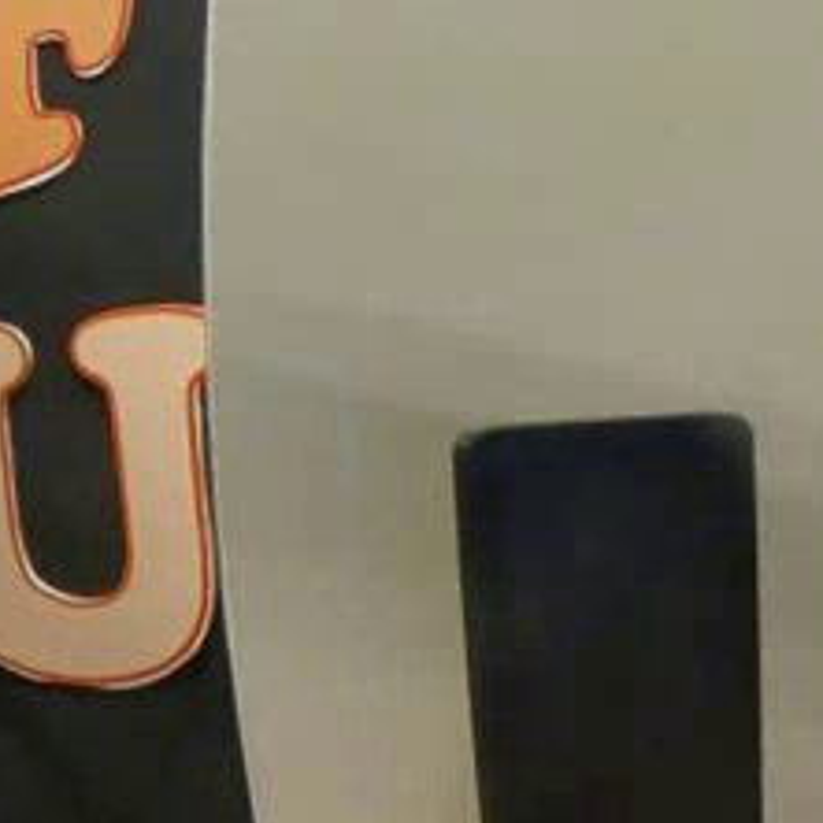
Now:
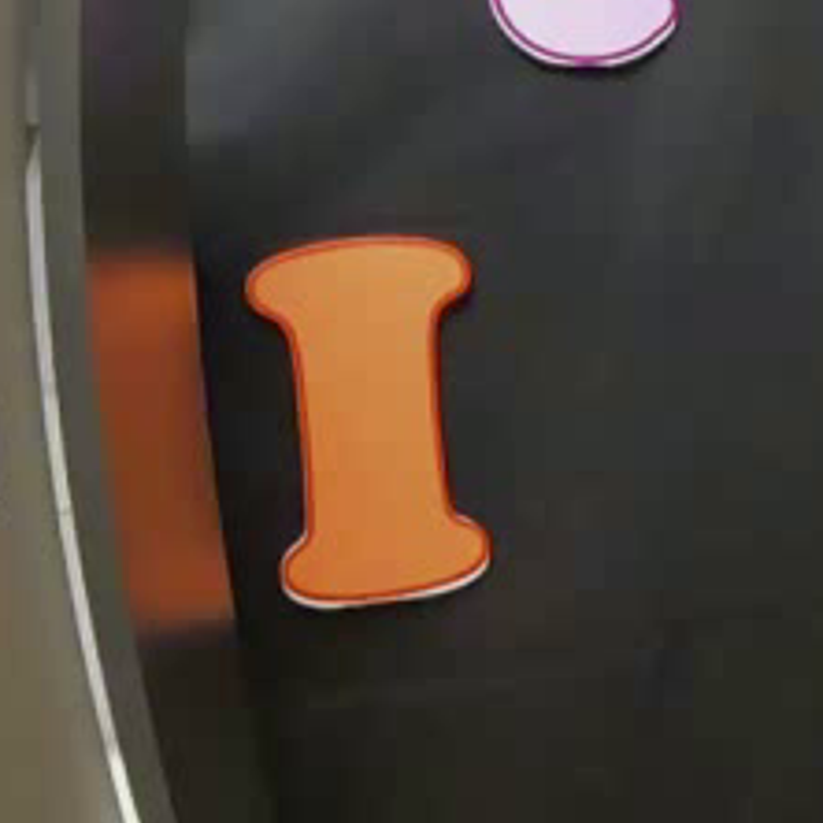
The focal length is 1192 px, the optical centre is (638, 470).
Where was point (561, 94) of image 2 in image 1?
out of view
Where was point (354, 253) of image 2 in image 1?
out of view
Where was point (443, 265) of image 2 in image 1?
out of view
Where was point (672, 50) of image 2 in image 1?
out of view
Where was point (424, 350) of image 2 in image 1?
out of view
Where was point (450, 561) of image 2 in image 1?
out of view
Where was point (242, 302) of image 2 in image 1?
out of view
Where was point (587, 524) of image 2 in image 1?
out of view
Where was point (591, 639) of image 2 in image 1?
out of view
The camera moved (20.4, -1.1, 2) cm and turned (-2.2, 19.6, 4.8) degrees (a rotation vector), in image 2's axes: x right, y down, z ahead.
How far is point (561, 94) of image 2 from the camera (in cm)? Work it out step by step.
Same point in image 1: out of view, so can't triangulate
Estimated depth: about 84.1 cm
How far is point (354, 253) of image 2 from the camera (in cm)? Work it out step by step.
Same point in image 1: out of view, so can't triangulate
Estimated depth: about 81.4 cm
